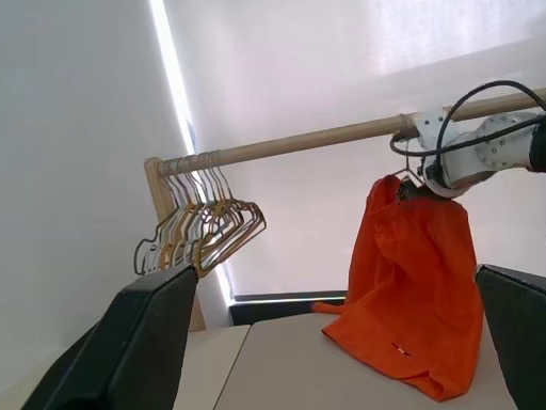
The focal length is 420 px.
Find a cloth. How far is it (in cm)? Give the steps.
Pixel: (410, 320)
Edge pixels: (378, 370), (460, 206)
Size in the image = √((460 - 378)² + (370 - 206)²) = 183 px
Actual size ≈ 24.3 cm
Depth = focal length × actual size / size in the image = 420 × 24.3 / 183 = 55.8 cm
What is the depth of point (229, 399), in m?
0.560
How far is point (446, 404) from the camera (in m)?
0.463
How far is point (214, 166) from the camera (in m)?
0.768
